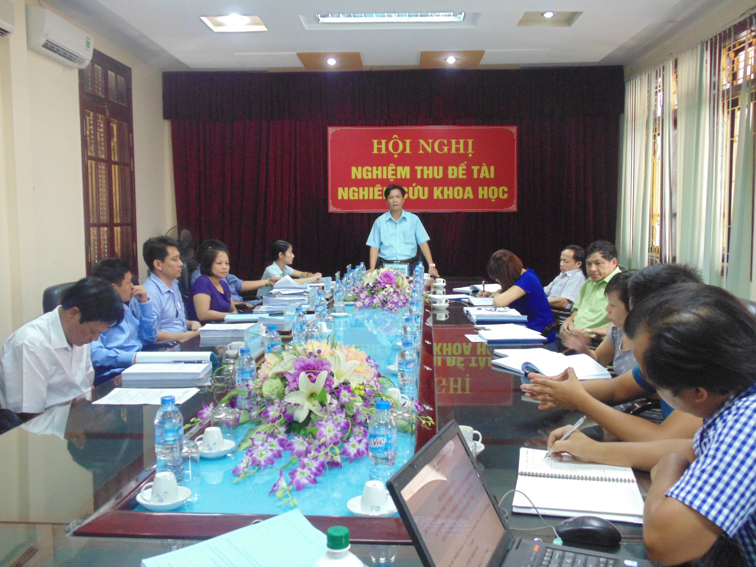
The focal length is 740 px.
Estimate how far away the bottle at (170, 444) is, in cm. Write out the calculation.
Endpoints: (168, 395), (169, 470)
True size ≈ 17.6 cm
Apparent size = √((169 − 168)² + (470 − 395)²) = 75 px
Distance from the camera = focal length × true size / apparent size = 740 × 17.6 / 75 = 173.7 cm
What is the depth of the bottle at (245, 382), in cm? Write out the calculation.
Endpoints: (244, 347), (246, 410)
True size ≈ 20.1 cm
Apparent size = √((246 − 244)² + (410 − 347)²) = 63 px
Distance from the camera = focal length × true size / apparent size = 740 × 20.1 / 63 = 236.1 cm
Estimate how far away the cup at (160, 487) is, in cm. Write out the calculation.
Endpoints: (164, 471), (165, 504)
True size ≈ 7.0 cm
Apparent size = √((165 − 164)² + (504 − 471)²) = 33 px
Distance from the camera = focal length × true size / apparent size = 740 × 7.0 / 33 = 157.0 cm
